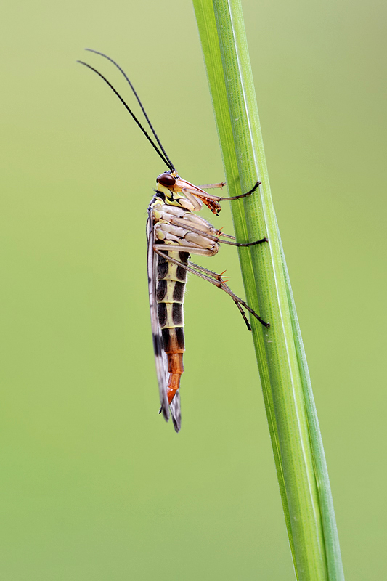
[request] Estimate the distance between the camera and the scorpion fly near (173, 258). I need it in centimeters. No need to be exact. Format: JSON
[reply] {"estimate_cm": 5}
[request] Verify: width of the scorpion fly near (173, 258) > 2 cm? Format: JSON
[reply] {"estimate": false}
